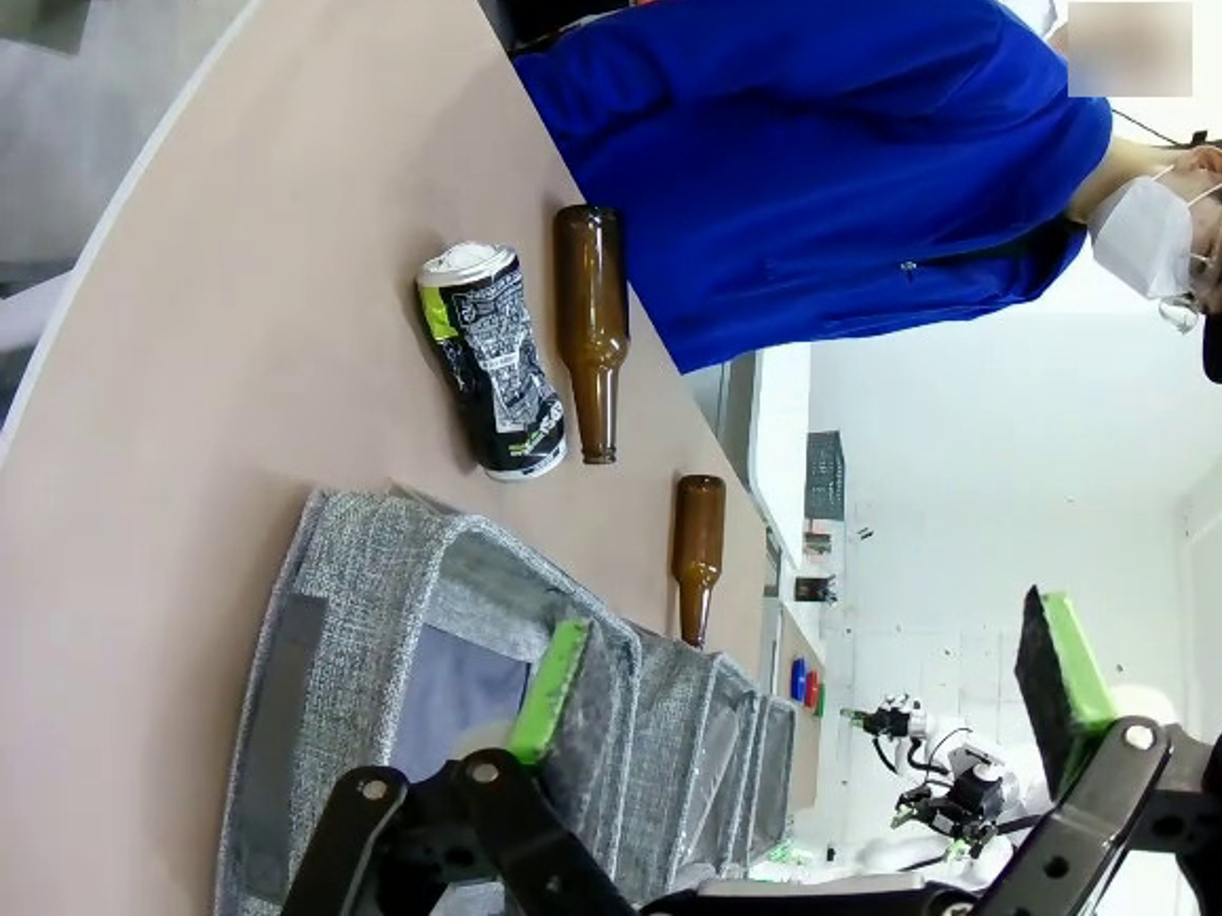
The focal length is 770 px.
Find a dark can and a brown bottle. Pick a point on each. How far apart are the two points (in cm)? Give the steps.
Dark can: at (471, 288), depth ≈ 38.1 cm
Brown bottle: at (587, 273), depth ≈ 54.5 cm
Difference in the image plane ≈ 5.7 cm
Depth difference = 54.5 - 38.1 = 16.4 cm
Total distance = sqrt(difference in the image plane^2 + depth difference^2) = sqrt(5.7^2 + 16.4^2) = 17.4 cm
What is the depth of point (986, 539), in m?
3.475
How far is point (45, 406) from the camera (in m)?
0.193
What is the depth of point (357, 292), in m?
0.355
